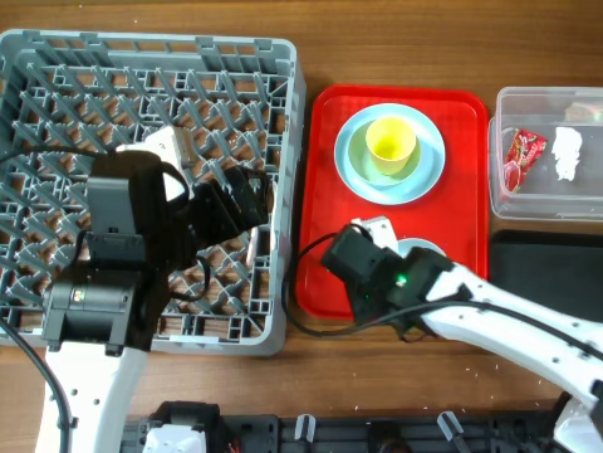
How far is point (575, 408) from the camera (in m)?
0.650
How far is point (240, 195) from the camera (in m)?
0.603
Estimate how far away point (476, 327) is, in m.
0.508
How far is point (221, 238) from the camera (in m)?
0.608
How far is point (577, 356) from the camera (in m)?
0.447
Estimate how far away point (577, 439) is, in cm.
62.1
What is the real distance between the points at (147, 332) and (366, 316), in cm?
31.9
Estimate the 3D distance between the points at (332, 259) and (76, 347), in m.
0.278
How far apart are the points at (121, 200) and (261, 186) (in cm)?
20.8
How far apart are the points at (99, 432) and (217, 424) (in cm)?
29.0
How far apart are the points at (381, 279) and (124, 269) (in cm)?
26.4
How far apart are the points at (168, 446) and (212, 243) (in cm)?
23.1
